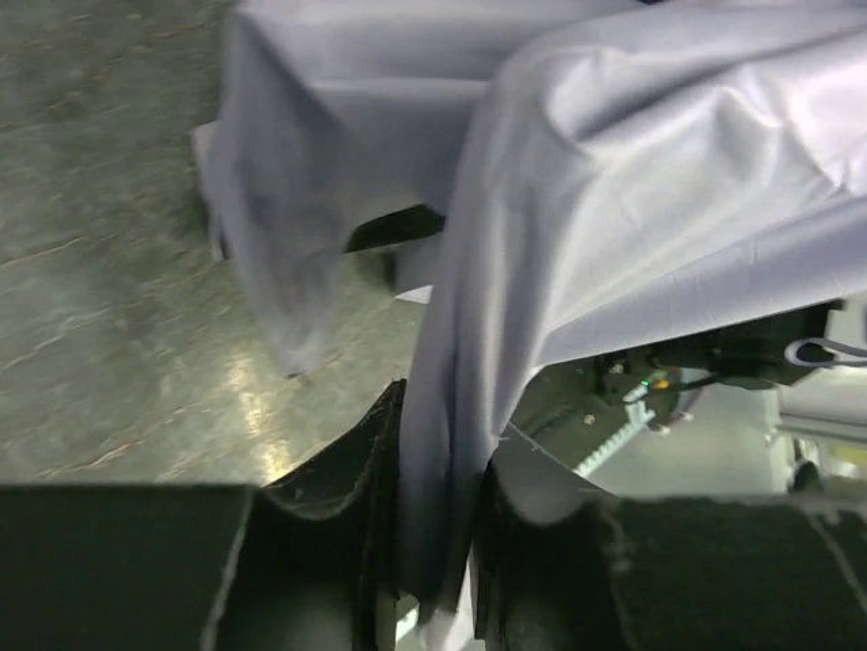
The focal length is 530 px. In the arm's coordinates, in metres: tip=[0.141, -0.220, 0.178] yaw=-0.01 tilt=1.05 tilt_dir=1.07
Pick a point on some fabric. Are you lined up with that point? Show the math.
Fabric: pixel (660, 183)
Spot straight below the gripper: (235, 365)
Error right in the image ~ 0.013 m
Error up in the image ~ 0.049 m
Image right, in the arm's axes = (cos(yaw), sin(yaw)) = (cos(-0.01), sin(-0.01)) = (1.000, -0.010)
Image up, in the arm's axes = (-sin(yaw), cos(yaw)) = (0.010, 1.000)
Move = error right * image right + error up * image up = 0.013 * (1.000, -0.010) + 0.049 * (0.010, 1.000) = (0.013, 0.049) m
New position = tip + move = (0.141, -0.220) + (0.013, 0.049) = (0.154, -0.171) m
Distance to move = sqrt(0.013**2 + 0.049**2) = 0.051 m
Lined up (within 0.02 m)? 0.051 >= 0.02, so no
